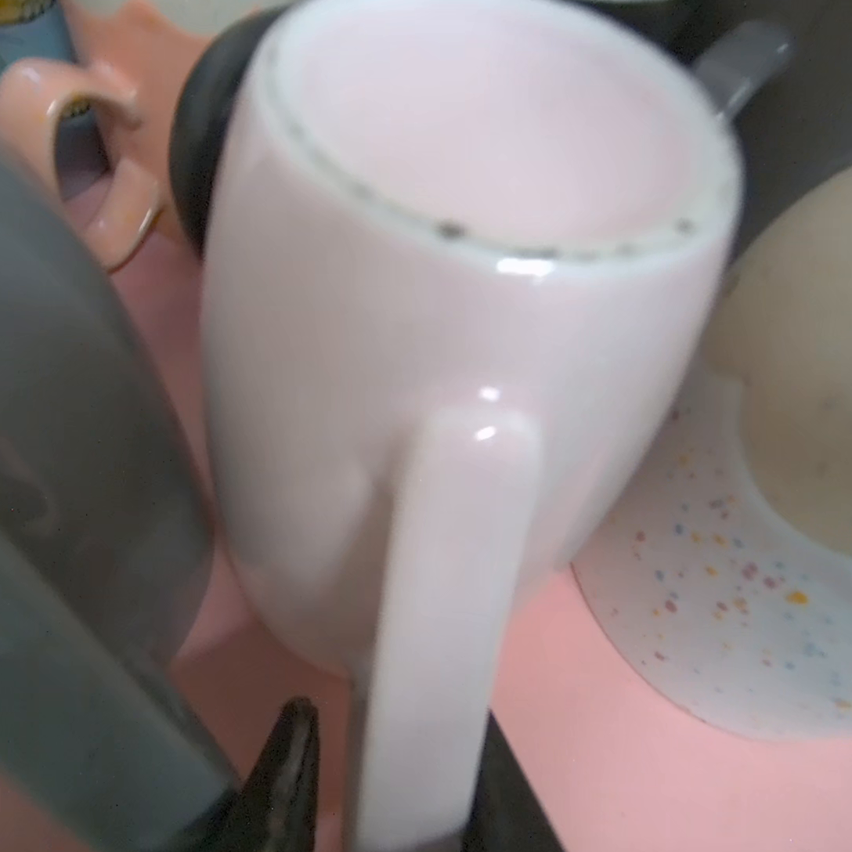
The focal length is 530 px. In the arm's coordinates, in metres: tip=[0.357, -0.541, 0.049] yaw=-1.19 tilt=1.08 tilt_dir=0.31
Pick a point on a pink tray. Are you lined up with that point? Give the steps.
Pink tray: pixel (690, 813)
Going straight down, the gripper lands at: (380, 734)
Gap right in the picture ≈ 0.073 m
Gap up in the picture ≈ -0.011 m
Picture right, in the arm's axes = (cos(yaw), sin(yaw)) = (cos(-1.19), sin(-1.19)) = (0.372, -0.928)
Picture up, in the arm's axes = (-sin(yaw), cos(yaw)) = (0.928, 0.372)
Move = gap right · picture right + gap up · picture up = 0.073 · (0.372, -0.928) + (-0.011) · (0.928, 0.372) = (0.017, -0.072) m
Target = tip + move = (0.357, -0.541) + (0.017, -0.072) = (0.374, -0.613) m
Distance to move = √(0.017² + (-0.072)²) = 0.074 m
Lined up (within 0.02 m)? 0.074 ≥ 0.02, so no
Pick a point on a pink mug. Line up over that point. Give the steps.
Pink mug: pixel (471, 225)
Going straight down, the gripper lands at: (380, 734)
Gap right in the picture ≈ -0.003 m
Gap up in the picture ≈ 0.025 m
Picture right, in the arm's axes = (cos(yaw), sin(yaw)) = (cos(-1.19), sin(-1.19)) = (0.372, -0.928)
Picture up, in the arm's axes = (-sin(yaw), cos(yaw)) = (0.928, 0.372)
Move = gap right · picture right + gap up · picture up = -0.003 · (0.372, -0.928) + 0.025 · (0.928, 0.372) = (0.022, 0.012) m
Target = tip + move = (0.357, -0.541) + (0.022, 0.012) = (0.379, -0.529) m
Distance to move = √(0.022² + 0.012²) = 0.025 m
Lined up to begin with (within 0.02 m)? 0.025 ≥ 0.02, so no
